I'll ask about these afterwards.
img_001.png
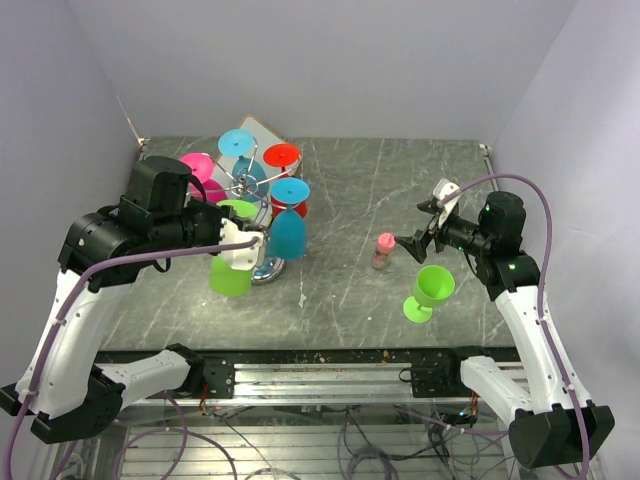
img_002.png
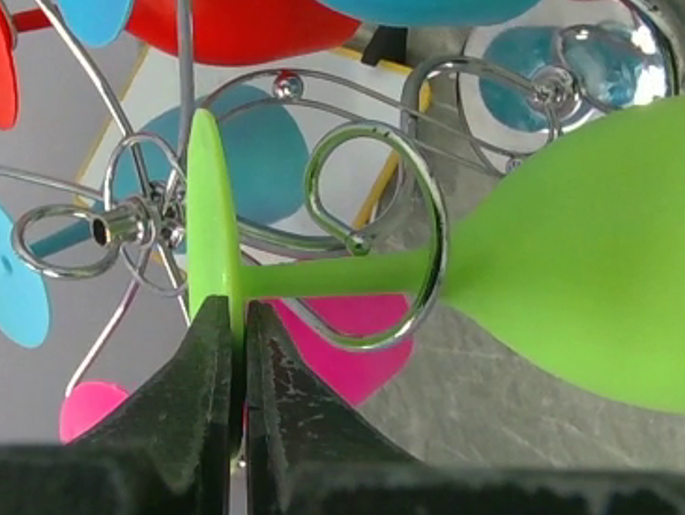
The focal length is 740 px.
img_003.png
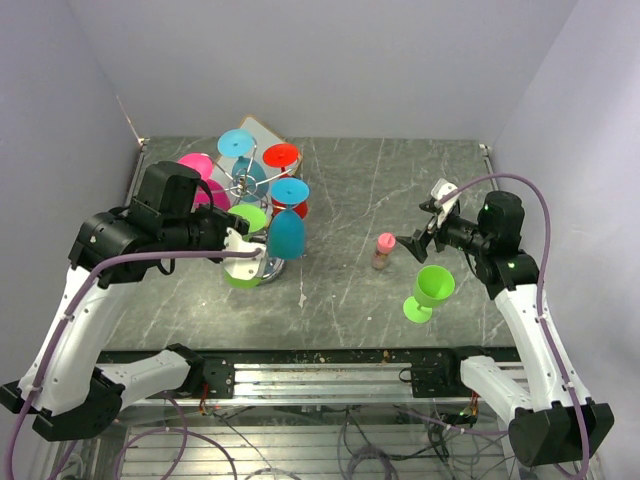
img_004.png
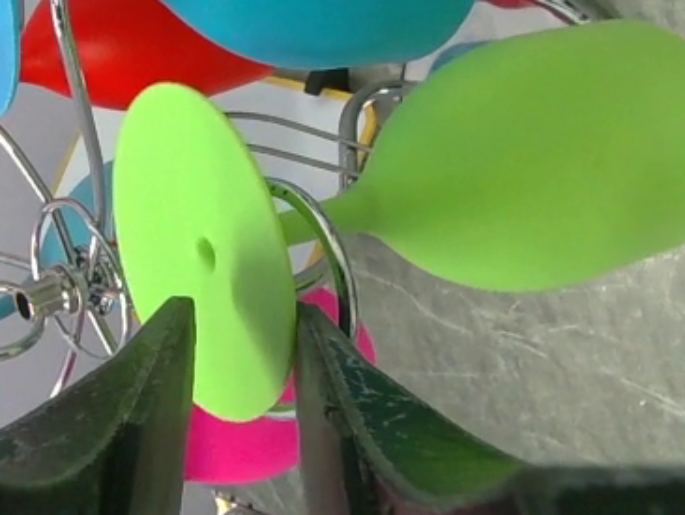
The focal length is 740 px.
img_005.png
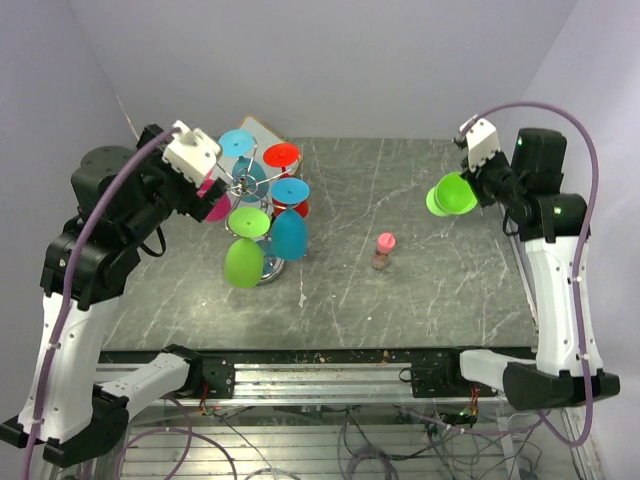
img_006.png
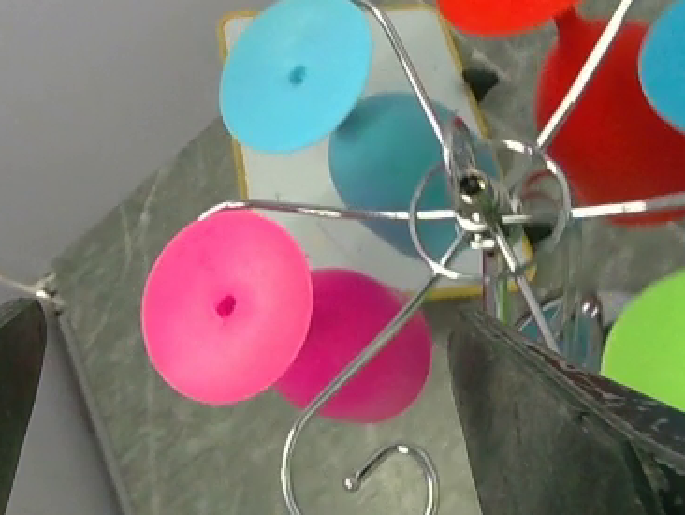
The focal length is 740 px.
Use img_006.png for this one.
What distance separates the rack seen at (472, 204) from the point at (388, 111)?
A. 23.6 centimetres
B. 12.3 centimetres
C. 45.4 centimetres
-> B
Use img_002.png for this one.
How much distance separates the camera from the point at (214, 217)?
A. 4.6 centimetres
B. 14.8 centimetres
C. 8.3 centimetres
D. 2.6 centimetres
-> B
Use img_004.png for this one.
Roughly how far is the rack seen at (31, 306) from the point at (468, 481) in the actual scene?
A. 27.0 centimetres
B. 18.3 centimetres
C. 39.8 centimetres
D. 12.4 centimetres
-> B
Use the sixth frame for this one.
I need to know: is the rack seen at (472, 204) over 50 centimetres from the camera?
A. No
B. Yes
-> A
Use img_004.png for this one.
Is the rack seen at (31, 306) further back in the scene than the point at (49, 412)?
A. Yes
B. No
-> A
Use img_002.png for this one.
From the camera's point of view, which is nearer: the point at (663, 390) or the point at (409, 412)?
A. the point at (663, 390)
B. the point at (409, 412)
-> A
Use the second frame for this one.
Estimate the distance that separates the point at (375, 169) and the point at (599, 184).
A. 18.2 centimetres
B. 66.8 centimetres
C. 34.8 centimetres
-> C
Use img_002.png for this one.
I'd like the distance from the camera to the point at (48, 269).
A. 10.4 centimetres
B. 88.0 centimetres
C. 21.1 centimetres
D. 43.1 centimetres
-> C
